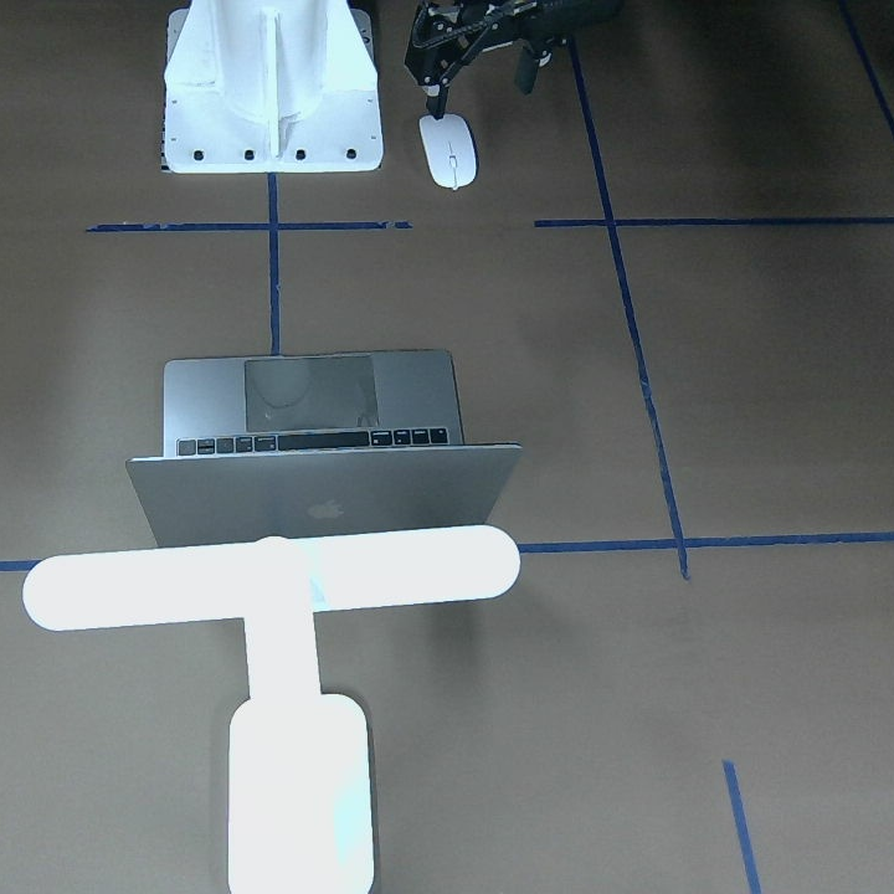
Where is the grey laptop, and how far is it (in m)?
(272, 443), 0.873 m
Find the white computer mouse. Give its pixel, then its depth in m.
(448, 142), 1.027 m
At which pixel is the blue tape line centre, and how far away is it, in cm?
(275, 279), 96.5 cm
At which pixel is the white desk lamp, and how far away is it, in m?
(301, 799), 0.427 m
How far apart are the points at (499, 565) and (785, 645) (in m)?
0.491
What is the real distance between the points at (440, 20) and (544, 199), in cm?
40.2
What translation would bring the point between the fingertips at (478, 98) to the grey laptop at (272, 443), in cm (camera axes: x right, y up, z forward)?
-19.4, -31.1, 9.7
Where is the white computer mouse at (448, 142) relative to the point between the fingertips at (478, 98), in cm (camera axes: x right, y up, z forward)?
0.6, 5.2, 25.1
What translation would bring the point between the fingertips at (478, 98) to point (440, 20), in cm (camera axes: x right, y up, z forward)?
-4.8, 1.6, -10.9
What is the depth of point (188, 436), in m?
0.878
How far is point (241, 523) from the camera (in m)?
0.746
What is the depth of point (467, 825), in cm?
74.5
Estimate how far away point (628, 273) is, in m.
0.997
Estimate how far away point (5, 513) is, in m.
0.842
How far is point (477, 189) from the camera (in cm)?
103.1
